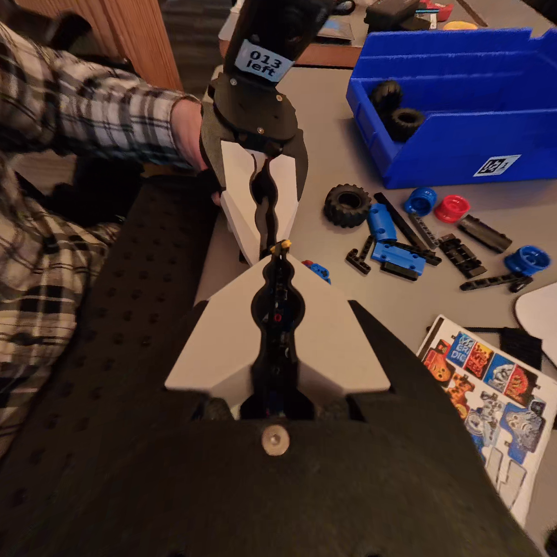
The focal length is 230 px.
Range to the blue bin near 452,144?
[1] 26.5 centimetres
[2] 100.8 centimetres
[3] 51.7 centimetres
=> [1]
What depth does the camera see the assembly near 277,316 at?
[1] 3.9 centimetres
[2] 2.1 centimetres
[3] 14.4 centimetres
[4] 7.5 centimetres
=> [3]
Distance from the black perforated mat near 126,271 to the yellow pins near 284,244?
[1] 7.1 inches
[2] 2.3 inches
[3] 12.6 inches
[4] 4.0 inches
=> [1]
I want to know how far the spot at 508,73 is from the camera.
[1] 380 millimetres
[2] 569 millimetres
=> [1]
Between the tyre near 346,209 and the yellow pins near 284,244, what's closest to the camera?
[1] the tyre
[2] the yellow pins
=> [2]
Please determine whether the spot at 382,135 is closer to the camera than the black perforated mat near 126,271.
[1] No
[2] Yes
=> [1]
